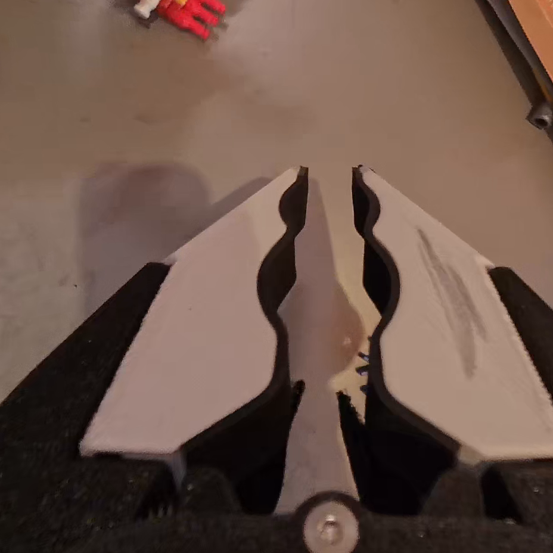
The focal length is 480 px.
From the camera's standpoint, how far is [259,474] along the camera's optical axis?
204 millimetres

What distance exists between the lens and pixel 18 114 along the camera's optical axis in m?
0.196

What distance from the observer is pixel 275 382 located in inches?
2.95

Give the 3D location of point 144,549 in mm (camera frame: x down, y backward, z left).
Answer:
(27, -55, 13)

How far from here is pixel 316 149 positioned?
0.203 m

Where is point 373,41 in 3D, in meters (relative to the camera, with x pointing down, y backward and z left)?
(-0.108, -0.203, -0.046)

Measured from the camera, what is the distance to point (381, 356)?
0.077m

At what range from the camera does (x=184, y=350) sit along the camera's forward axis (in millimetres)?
81

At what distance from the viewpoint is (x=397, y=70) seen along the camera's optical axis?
204mm

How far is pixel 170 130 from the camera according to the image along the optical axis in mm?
199

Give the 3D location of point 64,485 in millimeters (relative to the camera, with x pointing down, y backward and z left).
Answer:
(25, -66, 25)

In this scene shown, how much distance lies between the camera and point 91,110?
19.7cm
